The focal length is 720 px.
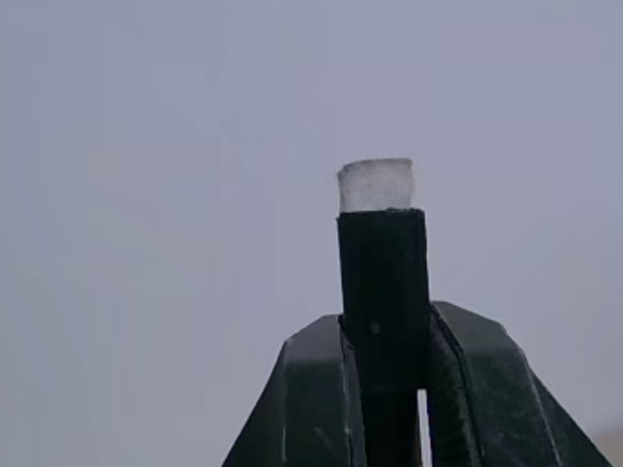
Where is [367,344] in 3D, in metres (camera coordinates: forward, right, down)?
(0.096, 0.008, 0.015)

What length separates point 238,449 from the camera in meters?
0.071

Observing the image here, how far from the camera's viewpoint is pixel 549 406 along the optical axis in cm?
7.2

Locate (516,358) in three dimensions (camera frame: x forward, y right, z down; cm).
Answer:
(7.8, 2.3, 1.4)

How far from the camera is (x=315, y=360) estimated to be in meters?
0.084

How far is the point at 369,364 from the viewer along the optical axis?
9.5cm

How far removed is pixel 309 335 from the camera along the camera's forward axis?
95 mm

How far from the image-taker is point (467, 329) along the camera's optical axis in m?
0.087

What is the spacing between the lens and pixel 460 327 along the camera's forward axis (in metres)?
0.088

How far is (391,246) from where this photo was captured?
3.94 inches

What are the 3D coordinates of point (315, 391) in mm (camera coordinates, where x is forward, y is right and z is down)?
(77, 1, 17)

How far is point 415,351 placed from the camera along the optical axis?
95mm
